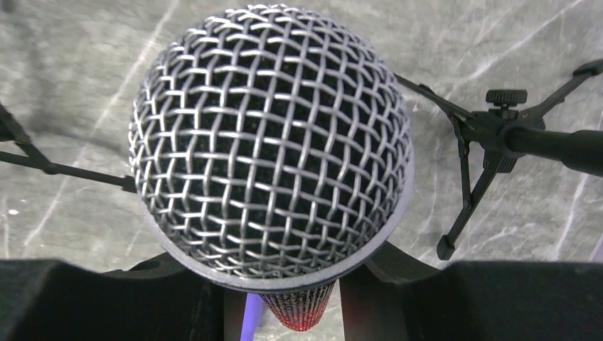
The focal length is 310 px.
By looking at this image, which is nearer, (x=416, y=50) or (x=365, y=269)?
(x=365, y=269)

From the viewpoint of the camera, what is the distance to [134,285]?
0.146 ft

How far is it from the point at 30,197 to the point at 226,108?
0.32m

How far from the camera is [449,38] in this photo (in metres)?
0.24

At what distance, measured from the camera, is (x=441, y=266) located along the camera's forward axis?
0.28 meters

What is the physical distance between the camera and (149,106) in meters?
0.06

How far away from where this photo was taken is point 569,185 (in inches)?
10.37

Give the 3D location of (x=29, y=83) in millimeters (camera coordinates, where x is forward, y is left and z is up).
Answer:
(250, 227, 70)

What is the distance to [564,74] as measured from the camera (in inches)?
9.56

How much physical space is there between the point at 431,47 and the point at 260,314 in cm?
26.4

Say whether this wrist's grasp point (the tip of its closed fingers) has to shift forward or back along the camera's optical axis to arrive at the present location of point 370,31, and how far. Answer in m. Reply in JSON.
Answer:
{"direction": "forward", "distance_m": 0.088}

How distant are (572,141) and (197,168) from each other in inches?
6.33

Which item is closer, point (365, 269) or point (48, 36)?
point (365, 269)

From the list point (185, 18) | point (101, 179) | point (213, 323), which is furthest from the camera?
point (101, 179)

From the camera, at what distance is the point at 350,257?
59 mm

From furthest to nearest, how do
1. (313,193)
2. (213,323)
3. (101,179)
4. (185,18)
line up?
(101,179) → (185,18) → (213,323) → (313,193)

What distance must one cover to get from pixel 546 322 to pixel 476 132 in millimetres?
199

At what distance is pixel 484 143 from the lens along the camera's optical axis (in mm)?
197

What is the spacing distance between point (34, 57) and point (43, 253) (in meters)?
0.17

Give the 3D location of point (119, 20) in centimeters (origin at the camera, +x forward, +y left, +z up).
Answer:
(23.8, 14.7, 11.6)

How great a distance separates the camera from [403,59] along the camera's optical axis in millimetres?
242

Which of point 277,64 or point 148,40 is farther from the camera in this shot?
point 148,40

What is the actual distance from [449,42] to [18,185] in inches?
15.15

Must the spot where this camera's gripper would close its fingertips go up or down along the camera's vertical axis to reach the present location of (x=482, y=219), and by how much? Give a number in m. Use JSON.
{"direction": "down", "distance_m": 0.026}

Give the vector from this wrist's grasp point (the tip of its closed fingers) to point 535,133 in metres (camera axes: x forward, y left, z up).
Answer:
(0.013, -0.127, 0.037)

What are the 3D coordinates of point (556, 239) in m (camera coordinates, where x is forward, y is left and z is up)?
(0.275, -0.225, -0.064)

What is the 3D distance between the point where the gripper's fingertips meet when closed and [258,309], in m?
0.16
